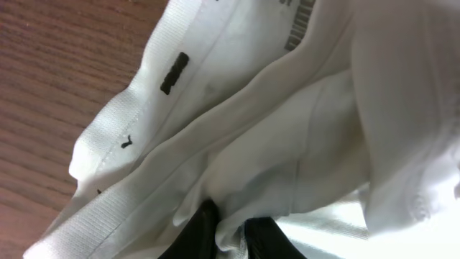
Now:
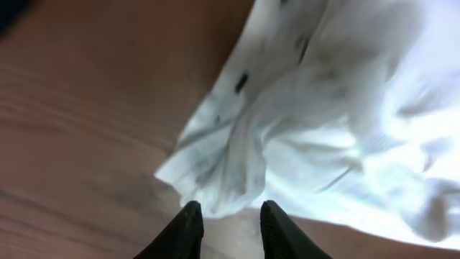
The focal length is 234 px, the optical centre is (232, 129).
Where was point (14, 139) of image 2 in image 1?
out of view
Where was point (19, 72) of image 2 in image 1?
out of view
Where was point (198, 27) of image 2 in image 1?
[124, 27]
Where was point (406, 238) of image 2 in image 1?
out of view
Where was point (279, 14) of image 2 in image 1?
[278, 13]
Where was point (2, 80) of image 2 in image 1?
out of view
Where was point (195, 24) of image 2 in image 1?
[118, 19]
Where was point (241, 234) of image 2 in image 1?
out of view
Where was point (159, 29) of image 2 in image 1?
[52, 24]
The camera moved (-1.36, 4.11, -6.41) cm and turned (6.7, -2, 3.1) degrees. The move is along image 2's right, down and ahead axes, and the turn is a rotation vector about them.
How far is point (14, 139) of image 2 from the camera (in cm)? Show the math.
In image 1: out of view, so can't triangulate
Depth ≈ 17.0 cm
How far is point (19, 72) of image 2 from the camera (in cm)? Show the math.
In image 1: out of view, so can't triangulate
Depth ≈ 16.0 cm
